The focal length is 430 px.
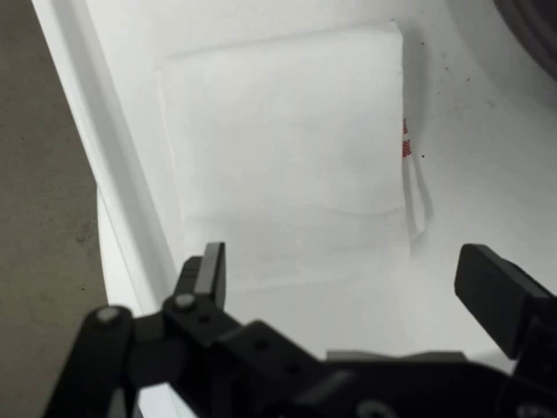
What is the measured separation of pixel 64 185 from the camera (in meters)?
1.012

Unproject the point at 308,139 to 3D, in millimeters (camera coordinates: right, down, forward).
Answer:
(19, -43, 266)

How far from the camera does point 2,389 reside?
1112mm

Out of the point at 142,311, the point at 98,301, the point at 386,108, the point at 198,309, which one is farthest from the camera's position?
the point at 98,301

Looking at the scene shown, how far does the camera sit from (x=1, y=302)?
1069mm

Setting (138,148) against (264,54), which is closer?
(264,54)

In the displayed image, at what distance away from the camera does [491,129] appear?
0.286m

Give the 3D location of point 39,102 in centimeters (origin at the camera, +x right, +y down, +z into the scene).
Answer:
(-56.6, -25.2, 98.1)

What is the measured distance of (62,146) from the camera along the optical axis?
996mm

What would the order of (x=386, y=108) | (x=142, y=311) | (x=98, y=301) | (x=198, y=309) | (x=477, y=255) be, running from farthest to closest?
(x=98, y=301) > (x=142, y=311) > (x=386, y=108) > (x=477, y=255) > (x=198, y=309)

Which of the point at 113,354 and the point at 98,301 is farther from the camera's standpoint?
the point at 98,301

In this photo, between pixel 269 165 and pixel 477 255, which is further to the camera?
pixel 269 165

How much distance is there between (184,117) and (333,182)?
102 mm

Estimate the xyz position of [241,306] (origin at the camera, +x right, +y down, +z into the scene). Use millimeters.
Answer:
(-28, 73, 316)

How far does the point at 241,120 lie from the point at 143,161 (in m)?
0.086

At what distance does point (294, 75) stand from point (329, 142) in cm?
4.6

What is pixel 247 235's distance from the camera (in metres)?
0.280

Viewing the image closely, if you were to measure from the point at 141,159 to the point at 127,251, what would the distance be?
2.63 inches

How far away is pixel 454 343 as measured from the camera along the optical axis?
311 millimetres

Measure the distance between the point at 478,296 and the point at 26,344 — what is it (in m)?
1.234

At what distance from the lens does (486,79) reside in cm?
28.0

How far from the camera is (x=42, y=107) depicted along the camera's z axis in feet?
3.225

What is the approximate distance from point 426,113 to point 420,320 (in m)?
0.145
